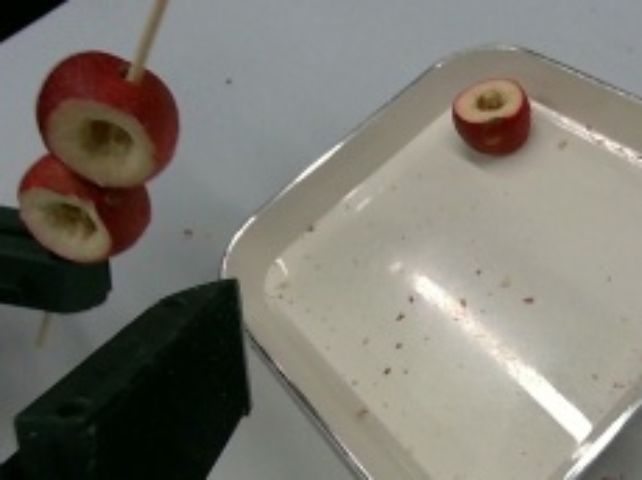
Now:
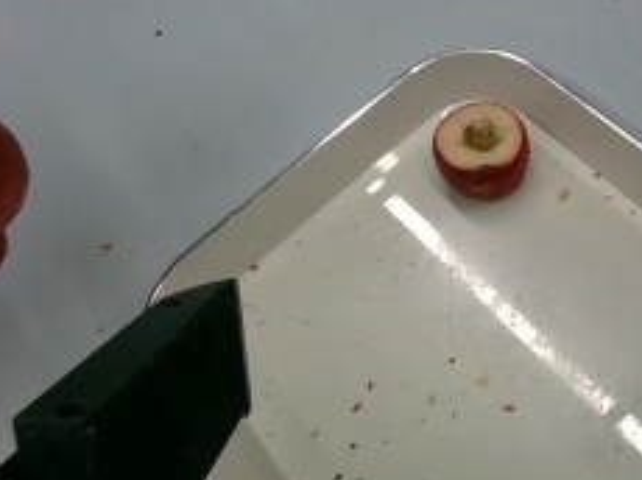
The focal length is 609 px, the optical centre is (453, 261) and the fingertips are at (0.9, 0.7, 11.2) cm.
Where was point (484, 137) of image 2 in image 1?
[492, 101]
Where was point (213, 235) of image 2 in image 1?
[275, 204]
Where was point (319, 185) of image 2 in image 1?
[362, 160]
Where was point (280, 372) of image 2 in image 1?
[335, 301]
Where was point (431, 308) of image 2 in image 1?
[458, 237]
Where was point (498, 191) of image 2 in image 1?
[507, 145]
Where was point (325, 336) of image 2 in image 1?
[371, 269]
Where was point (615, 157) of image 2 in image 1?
[602, 110]
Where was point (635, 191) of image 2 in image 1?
[620, 133]
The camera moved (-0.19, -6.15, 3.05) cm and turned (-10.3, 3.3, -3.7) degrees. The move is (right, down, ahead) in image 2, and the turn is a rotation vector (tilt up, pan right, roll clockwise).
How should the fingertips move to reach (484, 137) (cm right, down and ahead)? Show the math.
In image 1: (492, 101)
Lens distortion: small
Without the rotation = (492, 101) rotated by (10.3, -3.3, 3.7) degrees = (473, -21)
Parallax in y = -21 - 137 = -158 px
Pixels from centre = -21 - 261 = -282 px
Depth = (focal length × move down - pixels from centre × move ahead) / parallax = (609 × (-6.15) - (-282) × 3.05) / (-158) = (-3745.35 - (-860.1)) / (-158) = -2885.25 / (-158) = 18.3 cm
Right of the camera = (x - centre x) × depth / focal length = (484 - 453) × 18.3 / 609 = 0.9 cm
Down from the camera = (y - centre y) × depth / focal length = (137 - 261) × 18.3 / 609 = -3.7 cm
Offset = (right, down, depth) - fingertips = (0.9, -3.7, 18.3) - (0.9, 0.7, 11.2) = (0.0, -4.4, 7.1) cm
Between the fingers? no
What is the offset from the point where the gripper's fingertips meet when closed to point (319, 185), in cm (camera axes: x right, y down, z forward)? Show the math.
In image 1: (362, 160)
Lens distortion: small
Without the rotation = (362, 160) rotated by (10.3, -3.3, 3.7) degrees = (331, 34)
Parallax in y = 34 - 185 = -151 px
Pixels from centre = 34 - 261 = -227 px
Depth = (focal length × move down - pixels from centre × move ahead) / parallax = (609 × (-6.15) - (-227) × 3.05) / (-151) = (-3745.35 - (-692.35)) / (-151) = -3053 / (-151) = 20.2 cm
Right of the camera = (x - centre x) × depth / focal length = (319 - 453) × 20.2 / 609 = -4.4 cm
Down from the camera = (y - centre y) × depth / focal length = (185 - 261) × 20.2 / 609 = -2.5 cm
Offset = (right, down, depth) - fingertips = (-4.4, -2.5, 20.2) - (0.9, 0.7, 11.2) = (-5.3, -3.2, 9.0) cm
Between the fingers? no
